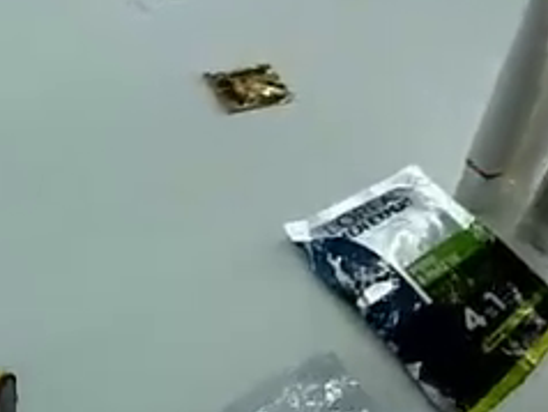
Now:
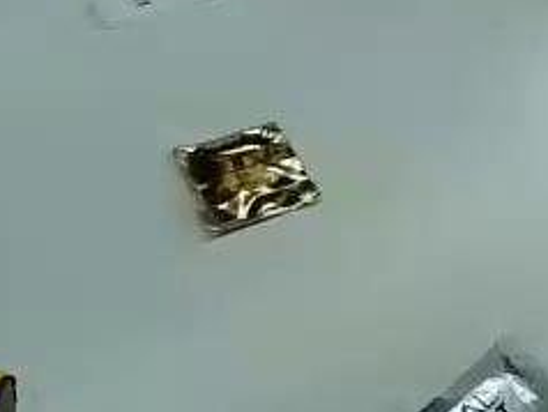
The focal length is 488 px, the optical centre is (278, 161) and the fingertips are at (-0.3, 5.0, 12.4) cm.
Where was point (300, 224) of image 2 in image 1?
[286, 112]
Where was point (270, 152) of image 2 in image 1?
[265, 77]
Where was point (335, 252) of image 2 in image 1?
[306, 125]
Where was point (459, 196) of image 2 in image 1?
[390, 106]
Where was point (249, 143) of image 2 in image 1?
[251, 73]
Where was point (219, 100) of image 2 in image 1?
[227, 50]
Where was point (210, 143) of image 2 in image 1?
[225, 72]
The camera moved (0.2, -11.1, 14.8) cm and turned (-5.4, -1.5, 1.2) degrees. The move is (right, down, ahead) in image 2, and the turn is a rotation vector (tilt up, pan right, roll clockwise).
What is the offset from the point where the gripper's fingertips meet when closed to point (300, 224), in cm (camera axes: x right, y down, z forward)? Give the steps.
Same point in image 1: (286, 112)
Lens distortion: small
Corrected for the turn = (286, 112) rotated by (5.4, 1.5, -1.2) degrees = (297, 65)
Disparity in y = 65 - 224 = -159 px
Pixels from centre = 65 - 161 = -96 px
Depth = (focal length × move down - pixels from centre × move ahead) / disparity = (488 × (-11.1) - (-96) × 14.8) / (-159) = (-5416.8 - (-1420.8)) / (-159) = -3996 / (-159) = 25.1 cm
Right of the camera = (x - centre x) × depth / focal length = (300 - 278) × 25.1 / 488 = 1.1 cm
Down from the camera = (y - centre y) × depth / focal length = (224 - 161) × 25.1 / 488 = 3.2 cm
Offset = (right, down, depth) - fingertips = (1.1, 3.2, 25.1) - (-0.3, 5.0, 12.4) = (1.4, -1.8, 12.7) cm
Would the fingertips close on that exact spot? no
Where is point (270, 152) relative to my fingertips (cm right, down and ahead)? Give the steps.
Same point in image 1: (265, 77)
Lens distortion: small
Corrected for the turn = (265, 77) rotated by (5.4, 1.5, -1.2) degrees = (275, 29)
Disparity in y = 29 - 152 = -123 px
Pixels from centre = 29 - 161 = -132 px
Depth = (focal length × move down - pixels from centre × move ahead) / disparity = (488 × (-11.1) - (-132) × 14.8) / (-123) = (-5416.8 - (-1953.6)) / (-123) = -3463.2 / (-123) = 28.2 cm
Right of the camera = (x - centre x) × depth / focal length = (270 - 278) × 28.2 / 488 = -0.5 cm
Down from the camera = (y - centre y) × depth / focal length = (152 - 161) × 28.2 / 488 = -0.5 cm
Offset = (right, down, depth) - fingertips = (-0.5, -0.5, 28.2) - (-0.3, 5.0, 12.4) = (-0.2, -5.5, 15.8) cm
Would the fingertips close on that exact spot? no
